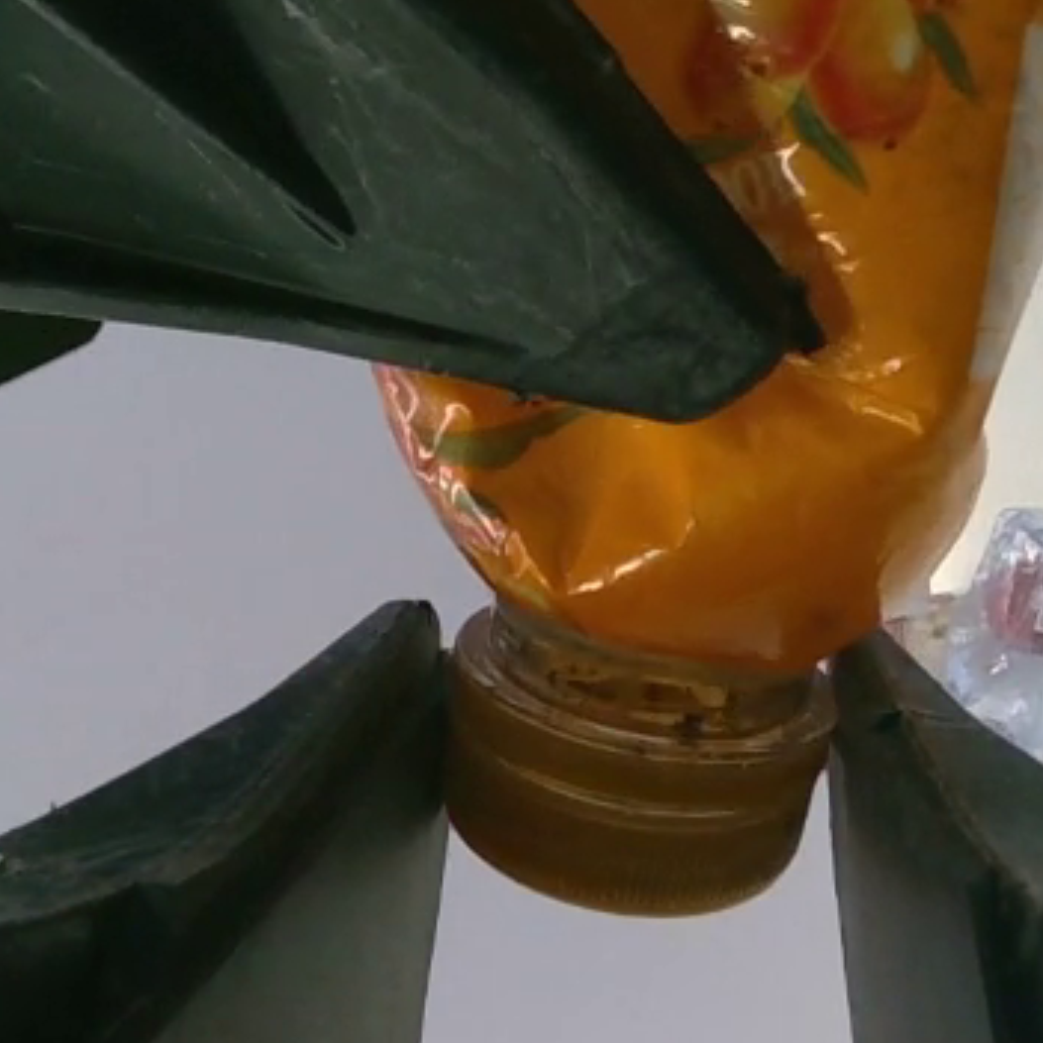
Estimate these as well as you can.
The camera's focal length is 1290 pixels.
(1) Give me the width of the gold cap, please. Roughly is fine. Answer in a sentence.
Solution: The gold cap measures 3cm across.
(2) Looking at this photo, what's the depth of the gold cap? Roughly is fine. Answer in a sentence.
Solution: The distance from the camera to the gold cap comes out to 12cm.
